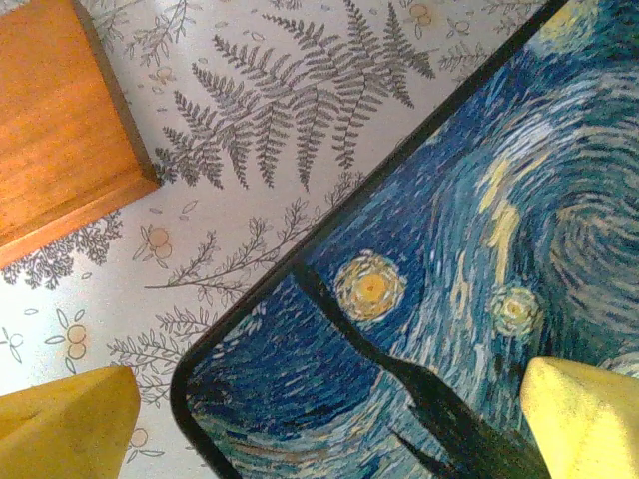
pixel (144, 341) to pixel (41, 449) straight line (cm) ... 13
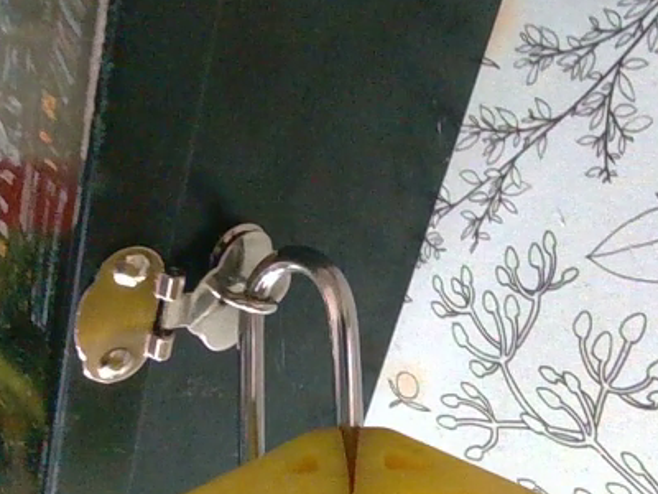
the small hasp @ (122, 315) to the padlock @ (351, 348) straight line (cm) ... 3
